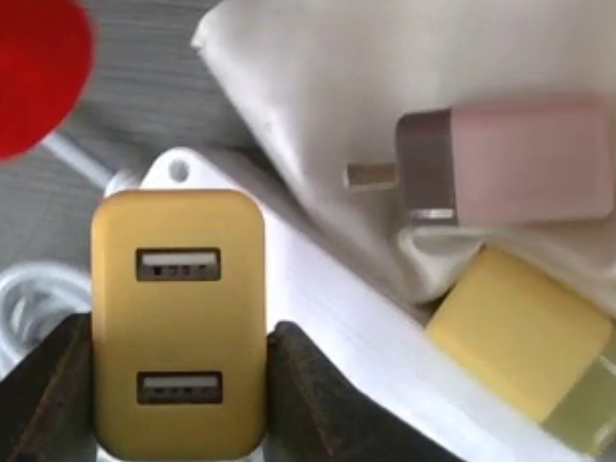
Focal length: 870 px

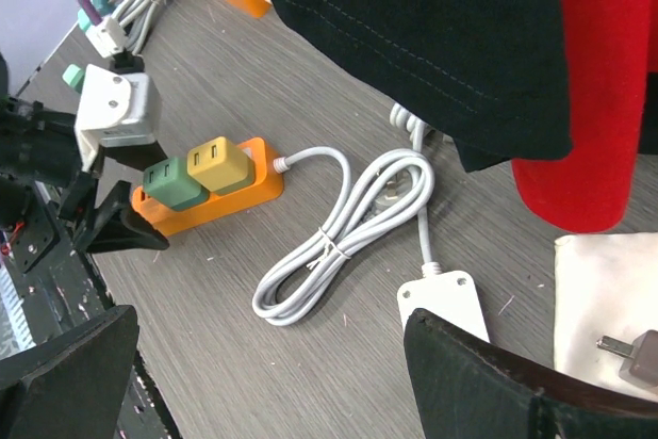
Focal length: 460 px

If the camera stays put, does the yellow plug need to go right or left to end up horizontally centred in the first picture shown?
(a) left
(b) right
b
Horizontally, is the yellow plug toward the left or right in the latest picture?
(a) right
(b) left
b
